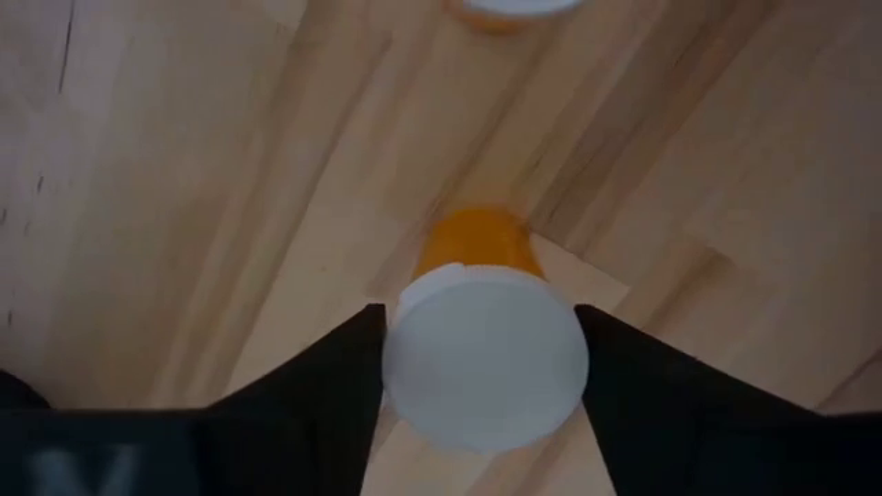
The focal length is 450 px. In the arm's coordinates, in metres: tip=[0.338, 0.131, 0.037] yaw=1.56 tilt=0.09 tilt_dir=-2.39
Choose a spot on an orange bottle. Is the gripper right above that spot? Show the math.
Orange bottle: at (474, 298)
Going straight down, the gripper lands at: (485, 329)
Error right in the image ≈ -0.002 m
Error up in the image ≈ 0.017 m
Image right, in the arm's axes = (cos(yaw), sin(yaw)) = (cos(1.56), sin(1.56)) = (0.011, 1.000)
Image up, in the arm's axes = (-sin(yaw), cos(yaw)) = (-1.000, 0.011)
Move = error right × image right + error up × image up = -0.002 × (0.011, 1.000) + 0.017 × (-1.000, 0.011) = (-0.017, -0.002) m
Target = tip + move = (0.338, 0.131) + (-0.017, -0.002) = (0.321, 0.129) m
Distance to move = √((-0.017)² + (-0.002)²) = 0.017 m
Lined up (within 0.02 m)? 0.017 < 0.02, so yes
